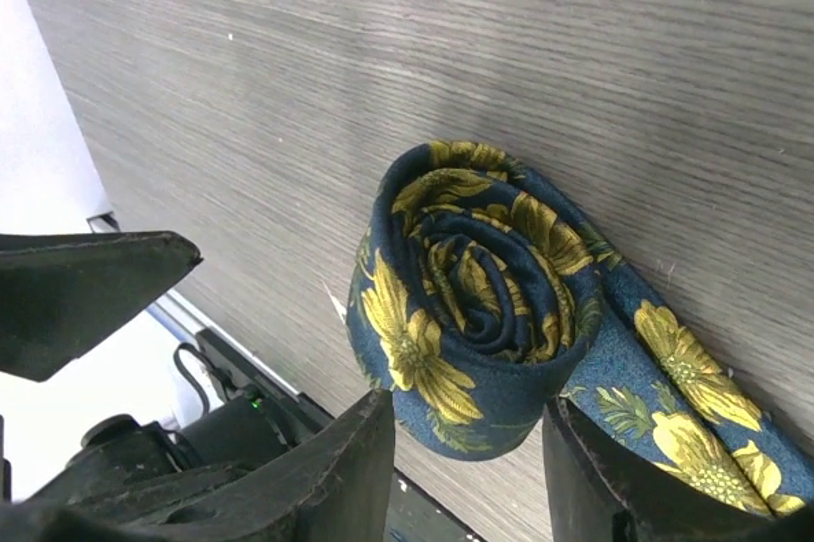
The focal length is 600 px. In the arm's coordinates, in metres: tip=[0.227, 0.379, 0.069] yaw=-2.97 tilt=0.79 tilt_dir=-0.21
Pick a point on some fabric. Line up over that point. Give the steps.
Fabric: pixel (508, 316)
Spot straight below the gripper: (466, 408)
Offset right in the picture ~ -0.002 m
Offset up in the picture ~ 0.021 m
Picture right, in the arm's axes = (cos(yaw), sin(yaw)) = (cos(-2.97), sin(-2.97)) = (-0.985, -0.171)
Picture up, in the arm's axes = (-sin(yaw), cos(yaw)) = (0.171, -0.985)
Move = offset right * picture right + offset up * picture up = -0.002 * (-0.985, -0.171) + 0.021 * (0.171, -0.985) = (0.006, -0.020) m
Target = tip + move = (0.227, 0.379) + (0.006, -0.020) = (0.233, 0.359) m
Length of the move = sqrt(0.006**2 + (-0.020)**2) = 0.021 m
Lined up before the move (within 0.02 m)? 0.021 >= 0.02, so no
